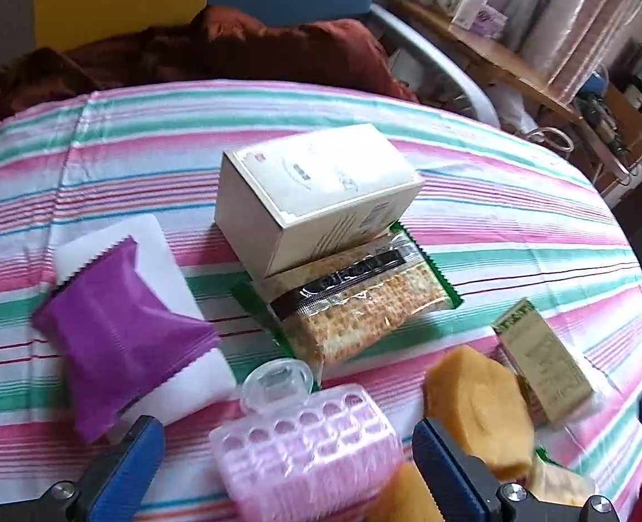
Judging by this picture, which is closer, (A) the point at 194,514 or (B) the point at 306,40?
(A) the point at 194,514

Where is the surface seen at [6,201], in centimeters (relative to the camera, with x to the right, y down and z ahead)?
(-19.9, -5.2, 15.0)

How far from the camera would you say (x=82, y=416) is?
0.080 meters

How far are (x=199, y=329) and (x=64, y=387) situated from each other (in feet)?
0.254

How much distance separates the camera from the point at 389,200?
17.3cm

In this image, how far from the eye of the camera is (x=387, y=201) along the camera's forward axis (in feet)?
0.568

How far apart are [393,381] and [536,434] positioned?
11.9 centimetres

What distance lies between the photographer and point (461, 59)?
687 millimetres

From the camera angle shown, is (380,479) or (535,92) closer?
(380,479)

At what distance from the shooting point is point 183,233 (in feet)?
0.576

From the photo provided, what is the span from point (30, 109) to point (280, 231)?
0.932 ft

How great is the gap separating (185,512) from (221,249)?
13.0 cm

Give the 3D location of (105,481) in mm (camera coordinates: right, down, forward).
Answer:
(-53, 53, 59)

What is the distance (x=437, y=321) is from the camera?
195 millimetres

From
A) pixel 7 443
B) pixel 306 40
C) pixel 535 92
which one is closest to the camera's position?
pixel 7 443

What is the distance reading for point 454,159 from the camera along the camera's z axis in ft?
1.008

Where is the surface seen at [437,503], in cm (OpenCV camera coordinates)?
(3.7, 6.9, 7.8)

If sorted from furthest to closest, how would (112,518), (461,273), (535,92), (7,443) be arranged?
(535,92), (461,273), (7,443), (112,518)

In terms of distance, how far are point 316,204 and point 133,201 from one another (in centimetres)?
11.1

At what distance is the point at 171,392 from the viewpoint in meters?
0.114

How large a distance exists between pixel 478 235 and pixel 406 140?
10.8 cm

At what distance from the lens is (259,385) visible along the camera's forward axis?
0.122 meters
